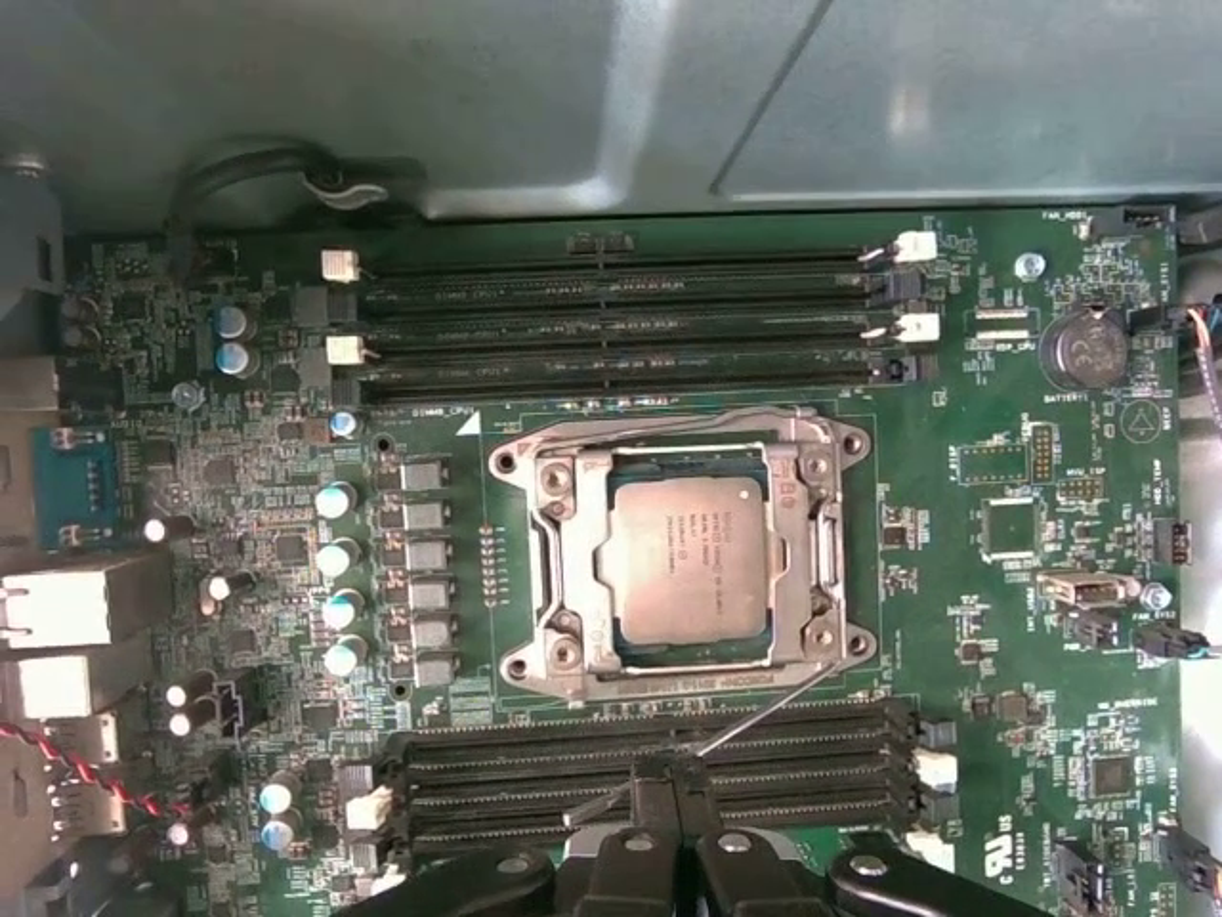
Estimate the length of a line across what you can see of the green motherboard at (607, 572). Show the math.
Physical size ~ 27.6 cm
Edges: (175, 582), (1183, 560)
Size in pixels = sqrt((1183 - 175)**2 + (582 - 560)**2) = 1008 px
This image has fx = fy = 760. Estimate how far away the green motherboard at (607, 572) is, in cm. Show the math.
Depth = focal length * physical size / size in pixels = 760 * 27.6 / 1008 = 20.8 cm
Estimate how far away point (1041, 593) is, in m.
0.212
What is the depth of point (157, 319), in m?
0.195
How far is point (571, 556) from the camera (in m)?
0.197
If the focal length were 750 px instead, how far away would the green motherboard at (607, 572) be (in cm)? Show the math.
Depth = focal length * physical size / size in pixels = 750 * 27.6 / 1008 = 20.5 cm
